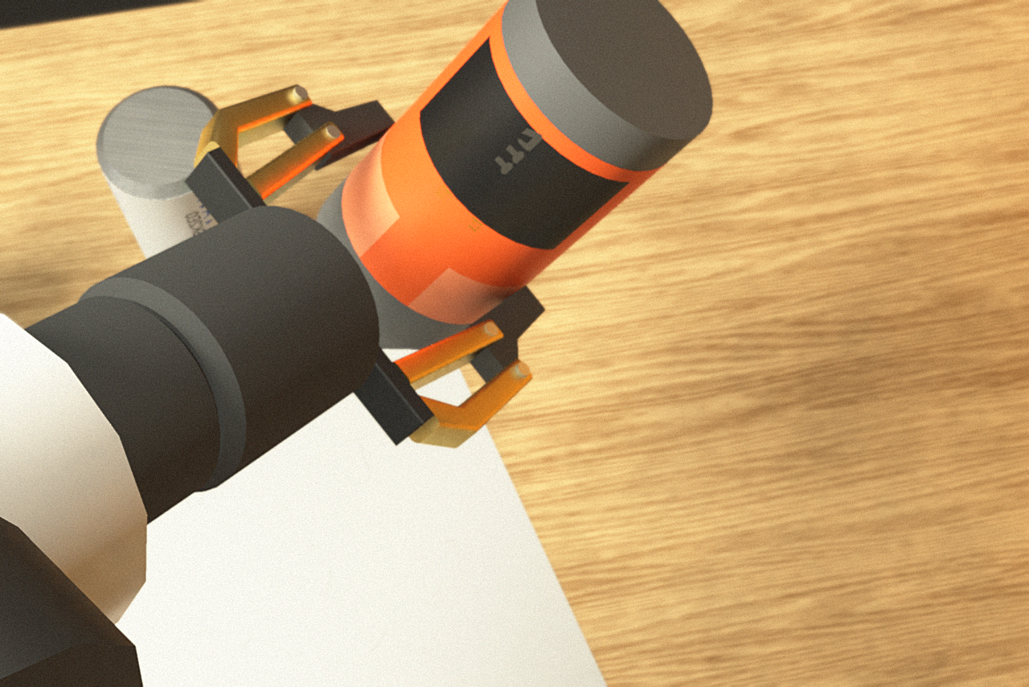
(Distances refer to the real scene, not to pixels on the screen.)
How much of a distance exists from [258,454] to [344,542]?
30.6cm

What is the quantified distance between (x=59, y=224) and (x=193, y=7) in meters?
0.14

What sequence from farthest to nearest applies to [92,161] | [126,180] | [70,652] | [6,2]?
[6,2] > [92,161] > [126,180] > [70,652]

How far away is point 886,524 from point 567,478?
0.15 metres

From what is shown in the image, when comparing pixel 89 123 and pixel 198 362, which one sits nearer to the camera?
pixel 198 362

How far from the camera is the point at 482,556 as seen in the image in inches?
25.59

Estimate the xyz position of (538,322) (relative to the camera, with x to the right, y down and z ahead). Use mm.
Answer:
(11, -10, 696)

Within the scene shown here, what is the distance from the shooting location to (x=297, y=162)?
0.41 m

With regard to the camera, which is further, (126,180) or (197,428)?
(126,180)

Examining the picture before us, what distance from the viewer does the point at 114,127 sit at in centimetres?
58.0

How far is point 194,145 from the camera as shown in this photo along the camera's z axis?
57.7 cm

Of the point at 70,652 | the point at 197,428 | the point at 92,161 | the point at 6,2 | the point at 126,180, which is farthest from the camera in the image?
the point at 6,2

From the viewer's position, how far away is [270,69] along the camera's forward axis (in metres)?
0.75

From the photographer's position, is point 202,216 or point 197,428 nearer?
point 197,428

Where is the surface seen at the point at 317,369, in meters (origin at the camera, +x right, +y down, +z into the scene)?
(-0.049, 0.006, 0.357)

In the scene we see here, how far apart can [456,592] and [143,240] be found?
20.5 cm

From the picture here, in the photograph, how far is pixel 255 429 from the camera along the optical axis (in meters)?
0.34

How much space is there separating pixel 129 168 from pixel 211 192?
0.19m

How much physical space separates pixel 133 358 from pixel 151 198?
0.27 m

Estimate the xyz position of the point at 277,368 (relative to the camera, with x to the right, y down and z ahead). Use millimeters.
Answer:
(-56, 6, 344)

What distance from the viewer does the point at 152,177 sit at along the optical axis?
22.50 inches

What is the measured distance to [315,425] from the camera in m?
0.67

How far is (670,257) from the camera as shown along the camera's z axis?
0.71 m
